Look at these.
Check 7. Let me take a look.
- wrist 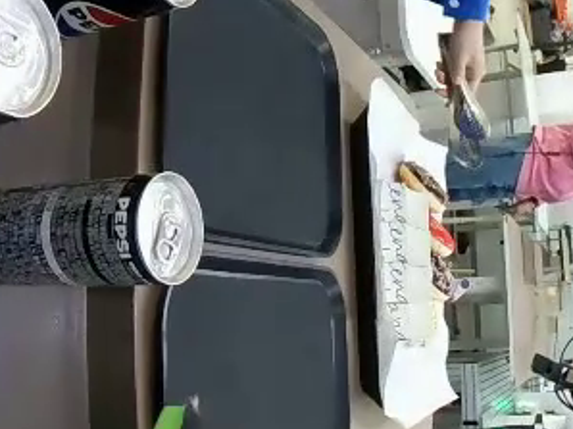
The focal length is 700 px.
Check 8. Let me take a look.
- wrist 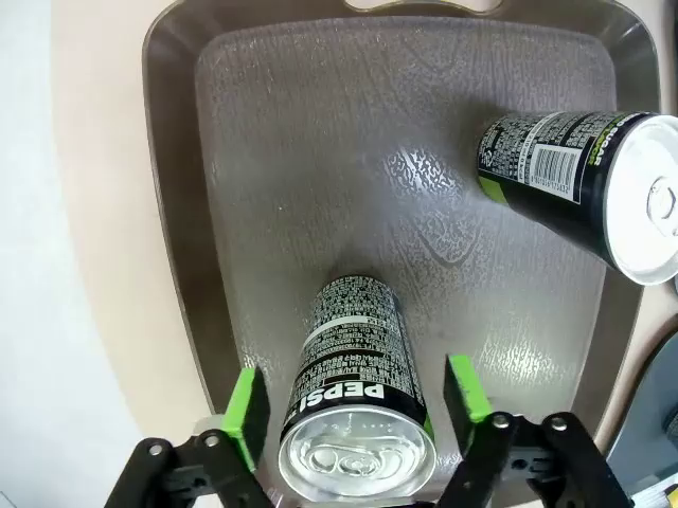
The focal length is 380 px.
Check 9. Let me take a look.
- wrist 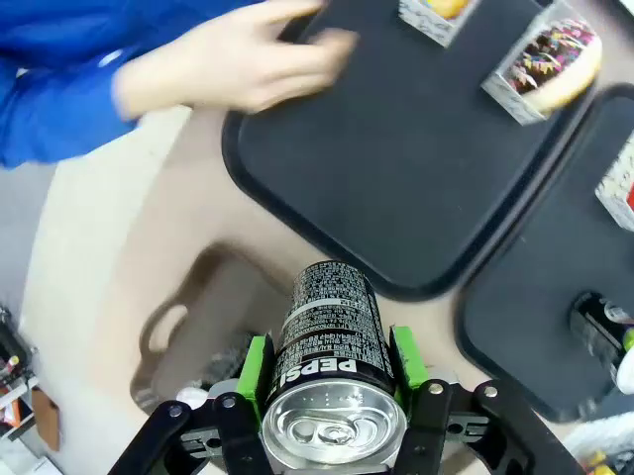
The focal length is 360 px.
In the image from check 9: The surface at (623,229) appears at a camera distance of twenty-eight centimetres.
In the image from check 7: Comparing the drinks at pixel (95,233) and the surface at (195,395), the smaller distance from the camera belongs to the drinks at pixel (95,233).
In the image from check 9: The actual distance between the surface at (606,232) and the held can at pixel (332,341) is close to thirty-three centimetres.
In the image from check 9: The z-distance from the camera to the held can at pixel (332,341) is fourteen centimetres.
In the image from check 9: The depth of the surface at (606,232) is twenty-eight centimetres.
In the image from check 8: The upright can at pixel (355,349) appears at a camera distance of fifteen centimetres.
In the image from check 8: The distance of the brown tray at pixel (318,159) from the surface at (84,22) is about eighteen centimetres.
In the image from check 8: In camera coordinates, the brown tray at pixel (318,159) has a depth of twenty centimetres.
